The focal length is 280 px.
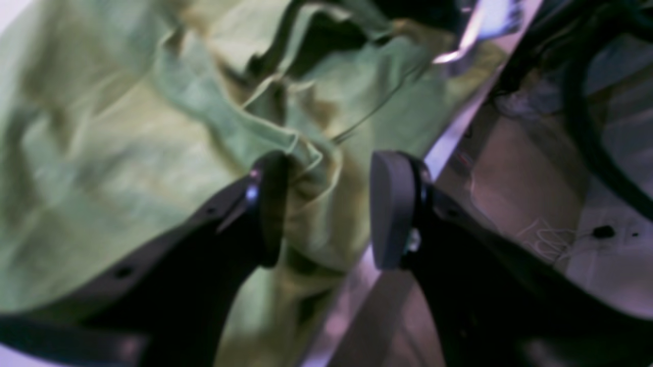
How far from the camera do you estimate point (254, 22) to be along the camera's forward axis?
0.15 m

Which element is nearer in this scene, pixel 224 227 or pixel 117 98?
pixel 224 227

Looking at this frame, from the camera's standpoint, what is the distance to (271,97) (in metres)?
0.15

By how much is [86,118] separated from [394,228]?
144 mm

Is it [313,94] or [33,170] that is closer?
[33,170]

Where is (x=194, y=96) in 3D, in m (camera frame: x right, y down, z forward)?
(-0.070, -0.046, 0.139)

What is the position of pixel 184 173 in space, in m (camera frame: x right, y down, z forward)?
(-0.070, -0.006, 0.131)

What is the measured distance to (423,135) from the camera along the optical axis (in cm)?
18.8

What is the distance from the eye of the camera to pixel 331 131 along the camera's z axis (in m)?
0.16

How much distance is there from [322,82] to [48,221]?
0.15 meters

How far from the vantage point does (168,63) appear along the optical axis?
0.450 ft

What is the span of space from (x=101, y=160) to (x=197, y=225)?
8.6 cm

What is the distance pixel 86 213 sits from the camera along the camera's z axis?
0.383 feet

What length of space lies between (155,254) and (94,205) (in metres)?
0.09

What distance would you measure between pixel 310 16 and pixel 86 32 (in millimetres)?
109

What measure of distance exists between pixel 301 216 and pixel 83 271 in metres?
0.09

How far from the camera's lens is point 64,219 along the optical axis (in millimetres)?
114

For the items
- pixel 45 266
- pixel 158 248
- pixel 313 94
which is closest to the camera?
pixel 158 248

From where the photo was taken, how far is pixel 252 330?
4.74 inches

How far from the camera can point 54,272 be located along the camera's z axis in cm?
10.8

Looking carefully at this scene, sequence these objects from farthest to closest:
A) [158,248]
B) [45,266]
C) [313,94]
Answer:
[313,94]
[45,266]
[158,248]

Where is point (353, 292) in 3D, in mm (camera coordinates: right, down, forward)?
(11, 55, 144)
